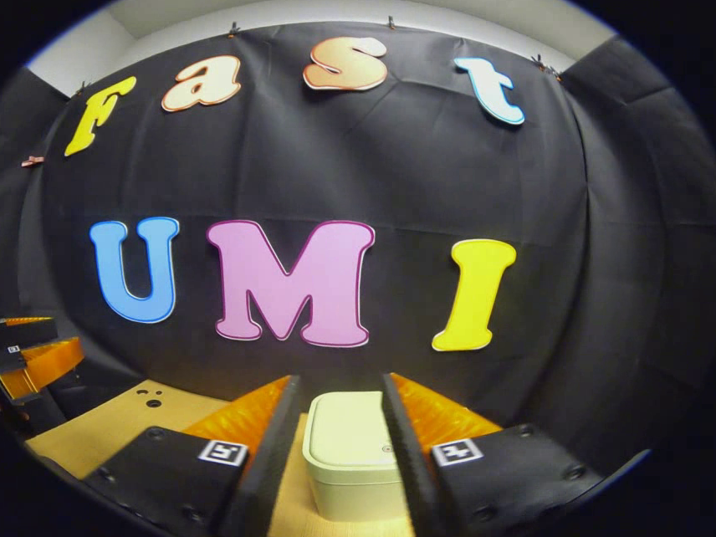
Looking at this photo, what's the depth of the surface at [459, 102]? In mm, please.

about 465mm

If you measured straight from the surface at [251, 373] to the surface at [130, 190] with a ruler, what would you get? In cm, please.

about 61.1cm

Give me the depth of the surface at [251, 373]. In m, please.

about 0.604m

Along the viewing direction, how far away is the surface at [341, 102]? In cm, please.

about 46.1cm

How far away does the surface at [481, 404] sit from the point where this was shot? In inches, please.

about 25.5in

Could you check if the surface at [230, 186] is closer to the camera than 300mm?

no

